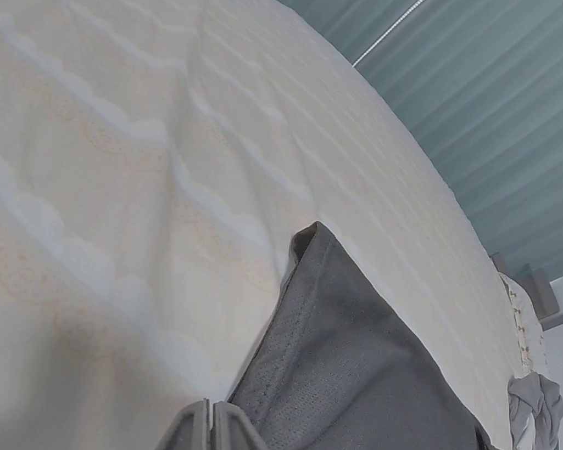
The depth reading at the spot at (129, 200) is 11.5cm.
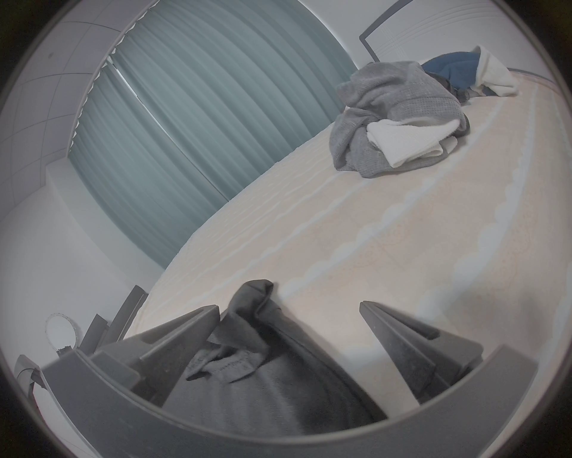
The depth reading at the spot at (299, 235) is 19.3cm.
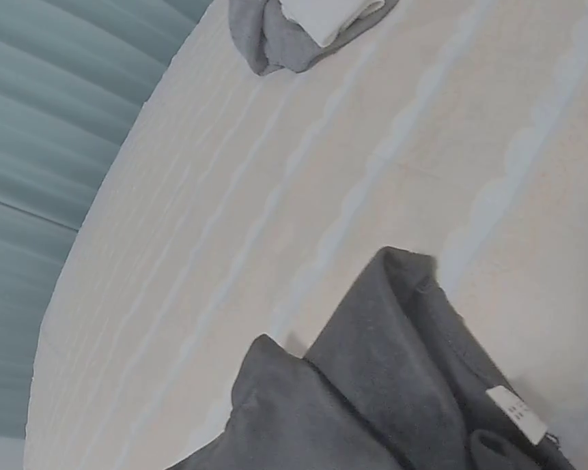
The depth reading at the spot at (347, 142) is 24.1cm.
